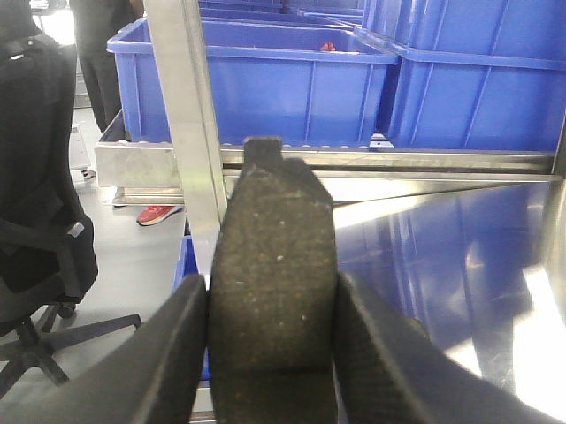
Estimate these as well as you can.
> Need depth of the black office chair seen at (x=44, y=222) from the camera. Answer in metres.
About 1.122 m.
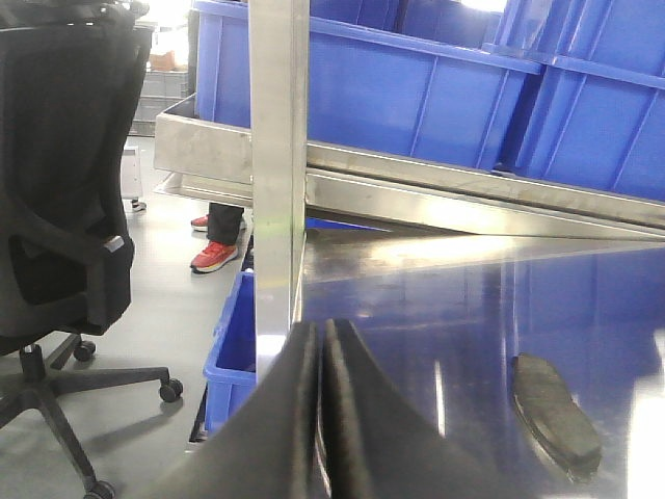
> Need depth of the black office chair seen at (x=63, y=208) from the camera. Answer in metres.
About 1.045 m.
